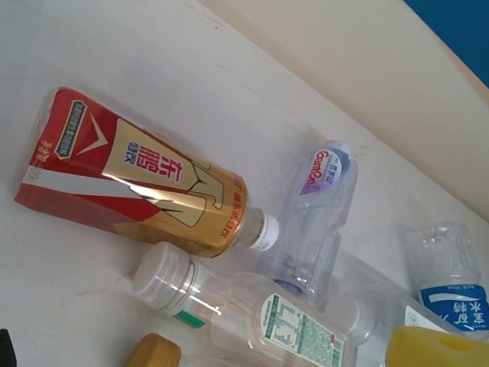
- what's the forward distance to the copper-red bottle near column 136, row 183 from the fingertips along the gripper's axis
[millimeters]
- About 127 millimeters.
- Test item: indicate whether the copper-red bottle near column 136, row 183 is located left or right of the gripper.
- Left.
